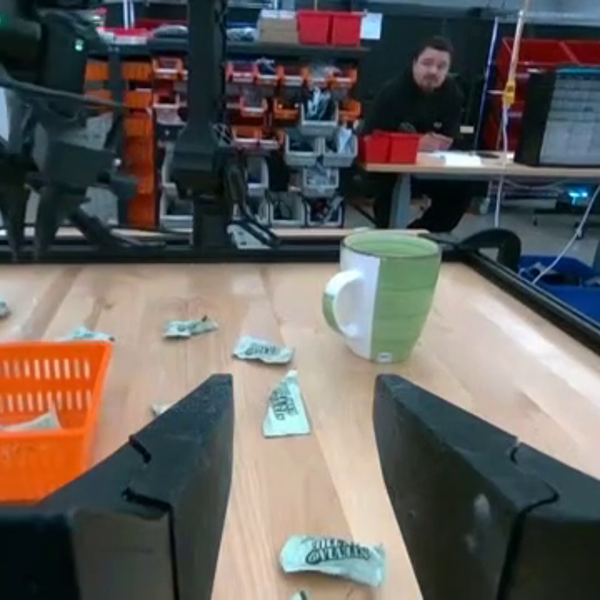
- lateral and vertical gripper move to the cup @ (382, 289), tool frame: Right by 10.1 cm, down by 9.0 cm.
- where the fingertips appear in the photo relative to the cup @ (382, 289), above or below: Below.
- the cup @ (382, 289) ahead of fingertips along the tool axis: 33.4 cm.
